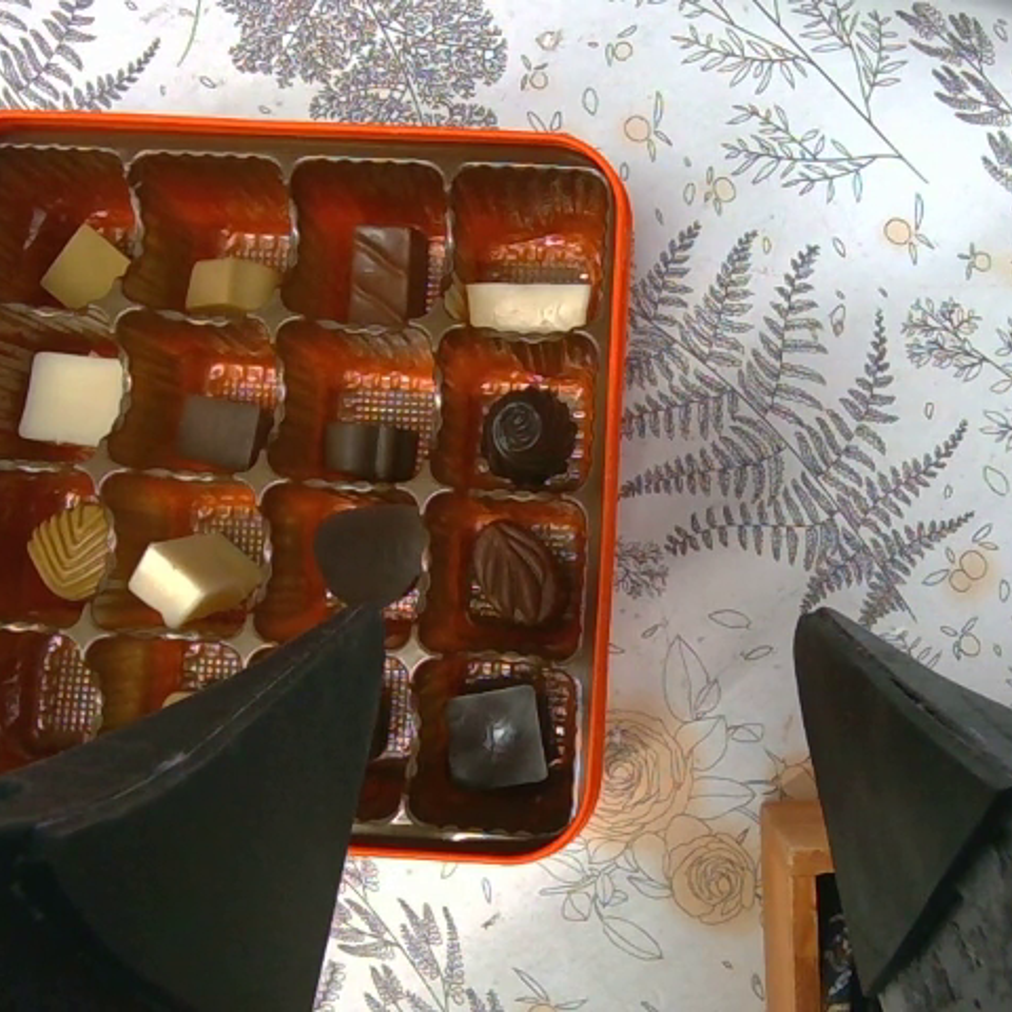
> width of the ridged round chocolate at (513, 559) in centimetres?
2.3
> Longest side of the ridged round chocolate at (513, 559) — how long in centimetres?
3.2
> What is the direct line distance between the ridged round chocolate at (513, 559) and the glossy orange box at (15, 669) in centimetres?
14.5
